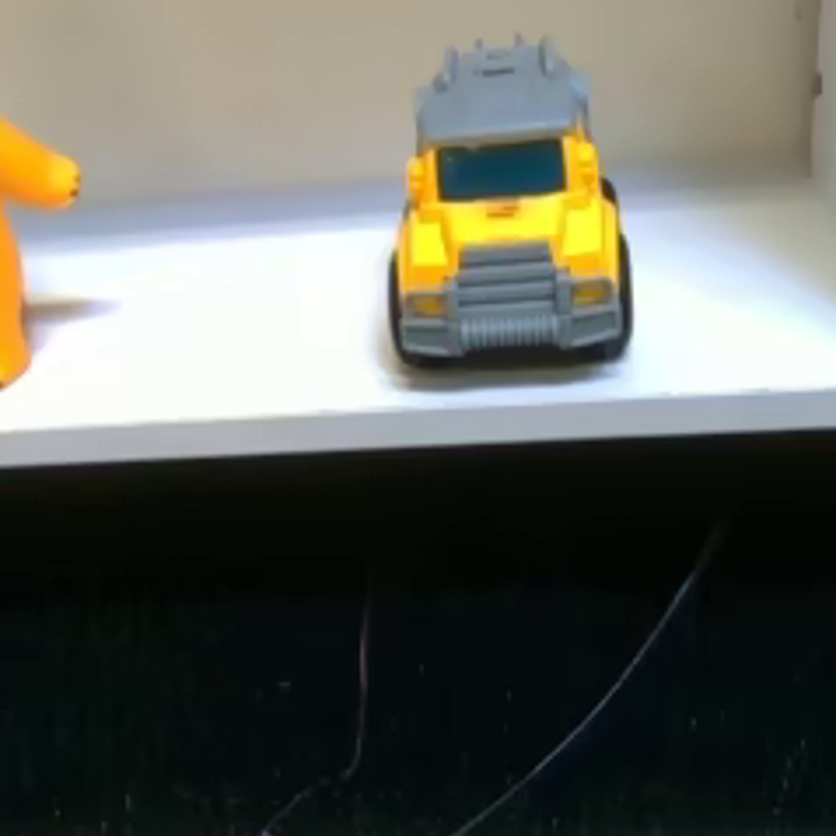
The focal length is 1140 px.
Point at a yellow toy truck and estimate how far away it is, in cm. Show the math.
Location: (508, 271)
Edges: (407, 204), (617, 204)
Apparent size = 617 - 407 = 210 px
True size ≈ 5.3 cm
Distance = focal length · true size / apparent size = 1140 · 5.3 / 210 = 28.8 cm
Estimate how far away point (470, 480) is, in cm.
43.7
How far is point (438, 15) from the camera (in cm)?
43.0
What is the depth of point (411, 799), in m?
0.31
